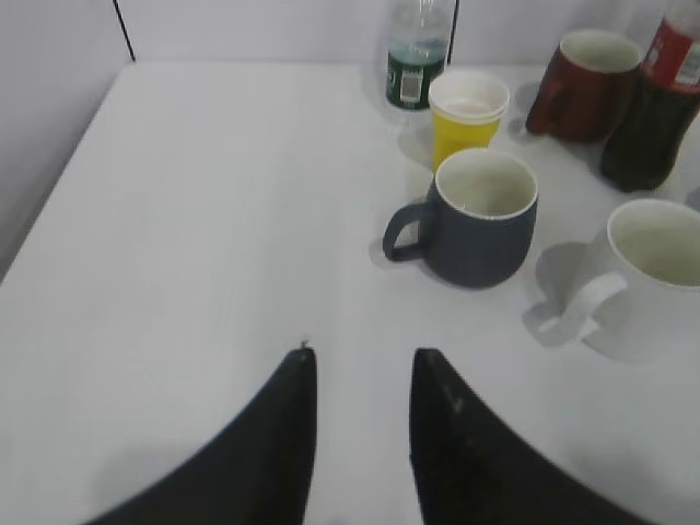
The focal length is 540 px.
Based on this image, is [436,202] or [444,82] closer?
[436,202]

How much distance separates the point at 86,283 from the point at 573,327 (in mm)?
376

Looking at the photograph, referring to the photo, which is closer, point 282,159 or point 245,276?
point 245,276

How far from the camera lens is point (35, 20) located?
1.726ft

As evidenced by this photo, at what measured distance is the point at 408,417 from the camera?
0.37 meters

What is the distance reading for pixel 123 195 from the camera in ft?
1.67

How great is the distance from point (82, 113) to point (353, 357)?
1.438 feet

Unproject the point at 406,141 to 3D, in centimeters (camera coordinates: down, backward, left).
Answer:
(-10.8, -56.7, -5.9)

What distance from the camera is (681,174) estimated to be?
1.761 ft

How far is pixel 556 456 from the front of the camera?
0.35 metres

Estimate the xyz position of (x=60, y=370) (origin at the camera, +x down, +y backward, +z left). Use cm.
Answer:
(9.0, -38.9, 20.7)

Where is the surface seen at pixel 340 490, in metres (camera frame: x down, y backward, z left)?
(0.153, -0.336, 0.006)

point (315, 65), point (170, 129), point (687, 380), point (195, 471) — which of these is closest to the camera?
point (195, 471)

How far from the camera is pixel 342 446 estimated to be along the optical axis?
1.159 feet

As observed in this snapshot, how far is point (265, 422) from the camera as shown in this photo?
0.09 meters

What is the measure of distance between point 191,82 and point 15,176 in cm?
21.3

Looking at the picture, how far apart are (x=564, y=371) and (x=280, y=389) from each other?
1.133 ft

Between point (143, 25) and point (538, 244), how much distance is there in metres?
0.51

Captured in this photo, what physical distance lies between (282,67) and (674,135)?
42.7 cm

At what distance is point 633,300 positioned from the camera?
1.159 ft

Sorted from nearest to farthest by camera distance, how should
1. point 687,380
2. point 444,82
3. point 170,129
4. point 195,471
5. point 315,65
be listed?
point 195,471, point 687,380, point 444,82, point 170,129, point 315,65

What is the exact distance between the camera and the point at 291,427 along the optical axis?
8.6 centimetres

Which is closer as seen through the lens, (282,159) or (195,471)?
(195,471)
